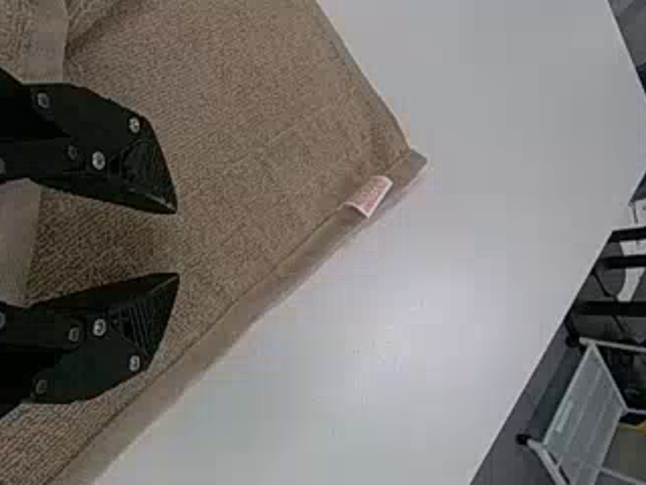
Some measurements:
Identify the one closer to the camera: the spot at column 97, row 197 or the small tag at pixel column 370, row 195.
spot at column 97, row 197
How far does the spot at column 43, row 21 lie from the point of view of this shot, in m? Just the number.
0.184
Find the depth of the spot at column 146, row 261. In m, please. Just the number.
0.209
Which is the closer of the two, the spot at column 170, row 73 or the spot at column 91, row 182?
spot at column 91, row 182
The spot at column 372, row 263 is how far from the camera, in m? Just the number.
0.285
